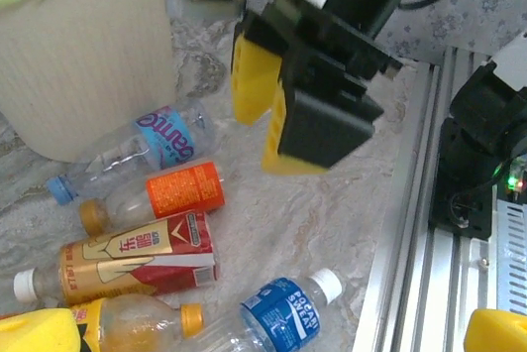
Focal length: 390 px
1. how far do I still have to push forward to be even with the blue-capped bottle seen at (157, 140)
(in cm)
34.8 centimeters.
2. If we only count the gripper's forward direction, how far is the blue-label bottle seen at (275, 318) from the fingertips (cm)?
17.2 centimeters.
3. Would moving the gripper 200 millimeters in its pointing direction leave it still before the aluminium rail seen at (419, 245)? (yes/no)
Yes.
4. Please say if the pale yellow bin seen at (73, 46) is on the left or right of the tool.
Left.
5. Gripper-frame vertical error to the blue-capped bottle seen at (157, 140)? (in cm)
Down 7.2 centimeters.
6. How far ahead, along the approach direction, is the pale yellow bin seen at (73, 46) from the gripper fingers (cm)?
31.4 centimeters.
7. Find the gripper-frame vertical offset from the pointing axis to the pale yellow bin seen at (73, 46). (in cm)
Up 3.3 centimeters.
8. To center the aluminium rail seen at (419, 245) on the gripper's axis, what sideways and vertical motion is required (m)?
Right 0.172 meters / down 0.182 meters.
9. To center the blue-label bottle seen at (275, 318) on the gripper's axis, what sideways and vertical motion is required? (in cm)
Right 0.5 centimeters / down 16.5 centimeters.
